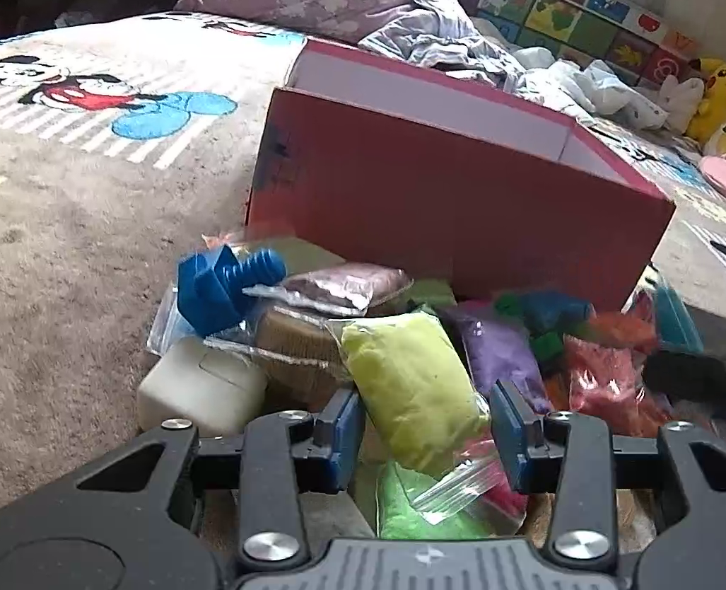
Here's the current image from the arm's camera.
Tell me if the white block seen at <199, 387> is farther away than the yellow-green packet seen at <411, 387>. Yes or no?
Yes.
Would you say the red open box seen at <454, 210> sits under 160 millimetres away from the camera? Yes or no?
No.
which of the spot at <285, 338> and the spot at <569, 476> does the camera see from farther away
The spot at <285, 338>.
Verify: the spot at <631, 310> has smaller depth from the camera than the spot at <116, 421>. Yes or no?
No.
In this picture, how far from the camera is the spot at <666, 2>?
Approx. 1493 millimetres.
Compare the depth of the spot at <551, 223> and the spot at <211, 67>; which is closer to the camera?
The spot at <551, 223>.
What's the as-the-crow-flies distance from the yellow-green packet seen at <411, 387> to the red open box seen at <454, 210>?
Approx. 193 millimetres.
